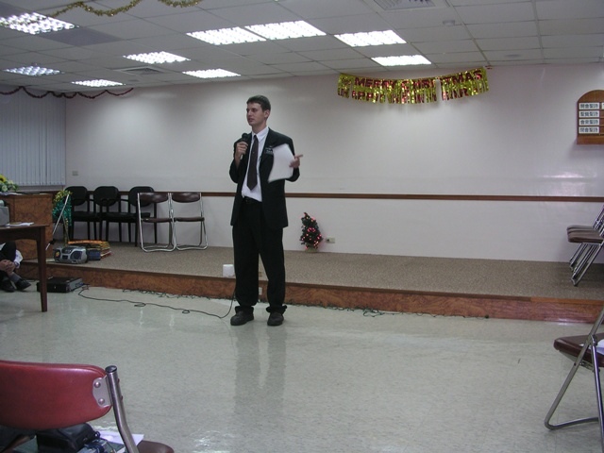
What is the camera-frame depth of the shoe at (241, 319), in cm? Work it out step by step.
Edges: (230, 320), (253, 315)
Physical size across the line of sight: about 19.1 cm
Size in pixels = sqrt((253 - 230)^2 + (320 - 315)^2) = 24 px
Focal length: about 650 px
Distance = focal length * physical size / size in pixels = 650 * 19.1 / 24 = 517.3 cm
